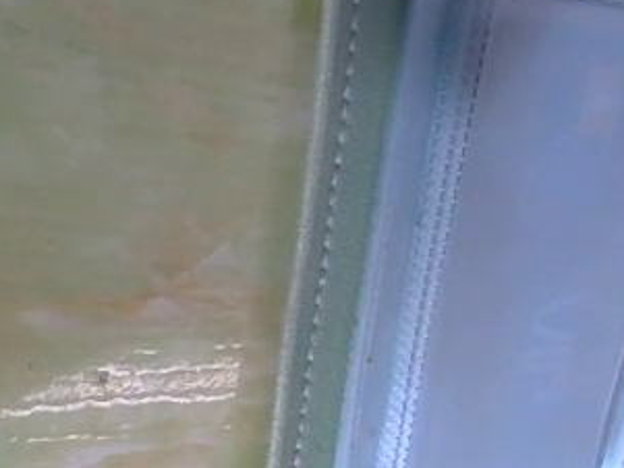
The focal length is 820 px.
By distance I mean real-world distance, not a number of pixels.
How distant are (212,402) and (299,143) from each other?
41 mm

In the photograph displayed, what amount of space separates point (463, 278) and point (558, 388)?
3.7 centimetres

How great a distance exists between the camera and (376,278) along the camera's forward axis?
12.4 cm

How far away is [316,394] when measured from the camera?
129 mm

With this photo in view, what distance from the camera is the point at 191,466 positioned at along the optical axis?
4.89 inches

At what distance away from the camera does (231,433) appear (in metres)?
0.126

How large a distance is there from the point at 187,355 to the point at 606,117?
0.252 feet

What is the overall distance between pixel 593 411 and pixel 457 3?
3.40 inches

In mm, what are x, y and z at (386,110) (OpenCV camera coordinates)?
(11, -18, 118)

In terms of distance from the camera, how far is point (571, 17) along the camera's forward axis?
122mm

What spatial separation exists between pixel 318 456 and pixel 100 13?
75 mm

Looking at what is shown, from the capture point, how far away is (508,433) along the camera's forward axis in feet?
0.476

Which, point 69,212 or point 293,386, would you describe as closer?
point 69,212

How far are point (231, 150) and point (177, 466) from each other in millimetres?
49

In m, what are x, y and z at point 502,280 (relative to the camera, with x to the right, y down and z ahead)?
(0.031, 0.008, 0.132)

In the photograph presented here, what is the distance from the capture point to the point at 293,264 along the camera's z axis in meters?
0.122

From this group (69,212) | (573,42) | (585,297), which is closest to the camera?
(69,212)

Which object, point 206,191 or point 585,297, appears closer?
point 206,191

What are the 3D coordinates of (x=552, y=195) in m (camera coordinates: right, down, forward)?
(0.039, -0.006, 0.132)

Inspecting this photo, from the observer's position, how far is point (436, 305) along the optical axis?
0.126 meters

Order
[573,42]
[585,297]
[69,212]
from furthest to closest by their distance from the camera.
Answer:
1. [585,297]
2. [573,42]
3. [69,212]

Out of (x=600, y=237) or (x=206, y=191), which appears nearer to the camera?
(x=206, y=191)

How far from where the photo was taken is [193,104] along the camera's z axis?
107 millimetres
